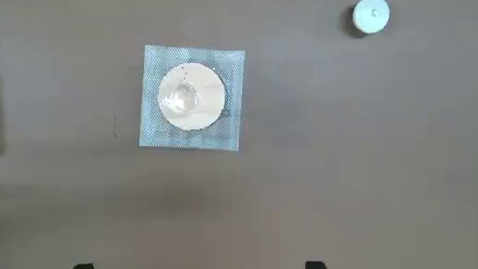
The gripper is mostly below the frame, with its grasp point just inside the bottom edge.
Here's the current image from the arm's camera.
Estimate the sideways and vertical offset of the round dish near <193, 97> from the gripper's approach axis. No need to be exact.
You'd move 1 in left and 3 in up.

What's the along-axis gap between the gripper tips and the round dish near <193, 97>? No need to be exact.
Roughly 11 in.

